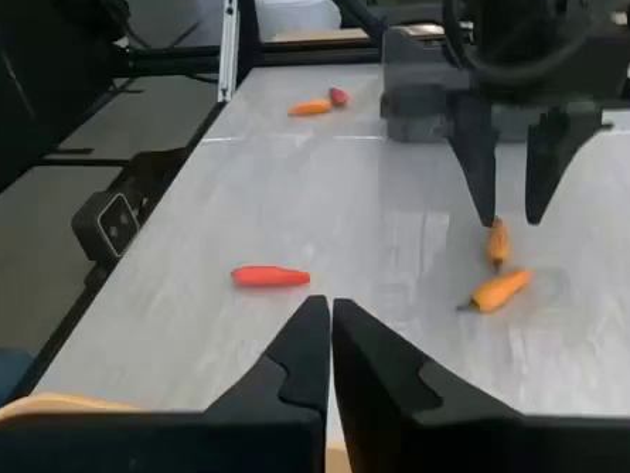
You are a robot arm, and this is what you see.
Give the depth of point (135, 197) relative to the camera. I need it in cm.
41.5 cm
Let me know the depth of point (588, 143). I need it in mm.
472 mm
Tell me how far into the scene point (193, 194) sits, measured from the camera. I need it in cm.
45.1 cm
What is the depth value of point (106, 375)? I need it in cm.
29.5 cm
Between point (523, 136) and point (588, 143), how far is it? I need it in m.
0.065 m
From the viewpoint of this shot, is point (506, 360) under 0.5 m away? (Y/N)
Y
